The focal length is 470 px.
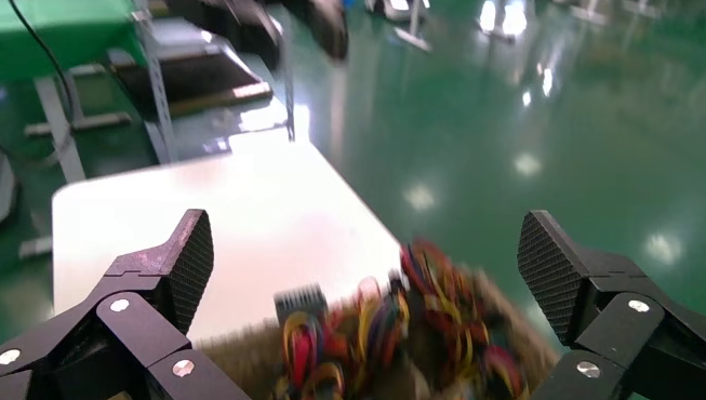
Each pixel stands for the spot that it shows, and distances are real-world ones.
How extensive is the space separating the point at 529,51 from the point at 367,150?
2.045 meters

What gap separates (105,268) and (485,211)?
1662 millimetres

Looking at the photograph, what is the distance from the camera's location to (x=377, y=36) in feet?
13.136

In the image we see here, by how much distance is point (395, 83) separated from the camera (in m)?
3.197

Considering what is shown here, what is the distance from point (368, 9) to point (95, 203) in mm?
4206

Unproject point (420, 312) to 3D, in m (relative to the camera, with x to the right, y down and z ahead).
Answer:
(0.056, 0.095, 0.399)

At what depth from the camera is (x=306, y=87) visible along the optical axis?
312.8 centimetres

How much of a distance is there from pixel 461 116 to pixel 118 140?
6.294 feet

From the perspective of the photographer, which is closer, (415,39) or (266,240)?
(266,240)

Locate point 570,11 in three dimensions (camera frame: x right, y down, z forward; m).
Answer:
(2.156, -1.879, 4.733)

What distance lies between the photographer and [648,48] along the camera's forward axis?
12.994 feet

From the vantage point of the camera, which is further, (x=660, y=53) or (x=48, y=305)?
(x=660, y=53)

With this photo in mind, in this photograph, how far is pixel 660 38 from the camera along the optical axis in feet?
13.734

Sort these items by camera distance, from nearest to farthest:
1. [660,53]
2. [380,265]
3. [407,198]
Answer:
1. [380,265]
2. [407,198]
3. [660,53]

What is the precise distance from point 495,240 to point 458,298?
162.5 centimetres

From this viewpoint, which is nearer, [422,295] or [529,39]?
[422,295]

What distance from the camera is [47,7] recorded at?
4.424 ft

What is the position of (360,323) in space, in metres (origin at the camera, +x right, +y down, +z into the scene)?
(0.005, 0.094, 0.360)

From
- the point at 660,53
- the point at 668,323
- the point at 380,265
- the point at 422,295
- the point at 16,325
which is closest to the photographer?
the point at 668,323

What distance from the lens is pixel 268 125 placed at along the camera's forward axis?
1.914 meters

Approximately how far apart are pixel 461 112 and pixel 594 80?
3.881 ft

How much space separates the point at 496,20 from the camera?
14.311ft

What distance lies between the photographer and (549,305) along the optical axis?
0.128m
